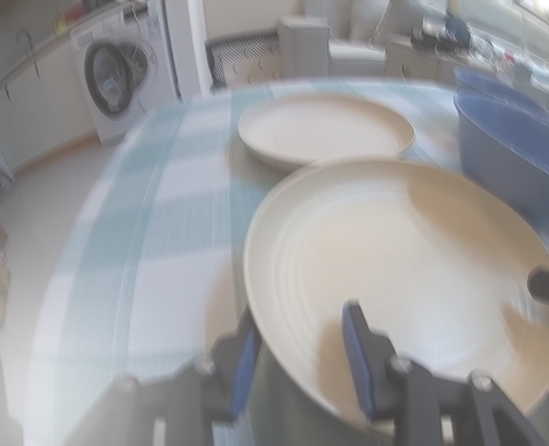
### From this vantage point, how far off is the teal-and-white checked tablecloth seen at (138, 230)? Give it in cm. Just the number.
23

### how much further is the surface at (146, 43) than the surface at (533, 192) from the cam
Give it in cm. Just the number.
104

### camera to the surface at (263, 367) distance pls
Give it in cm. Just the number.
14

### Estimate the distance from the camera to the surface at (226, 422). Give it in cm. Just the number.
6

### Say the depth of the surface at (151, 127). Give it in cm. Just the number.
41

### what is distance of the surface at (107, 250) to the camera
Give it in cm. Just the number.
21

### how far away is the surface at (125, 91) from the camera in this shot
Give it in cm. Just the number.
116

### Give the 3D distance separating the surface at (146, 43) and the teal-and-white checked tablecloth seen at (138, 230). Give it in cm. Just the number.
152

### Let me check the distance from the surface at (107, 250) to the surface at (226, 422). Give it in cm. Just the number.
21

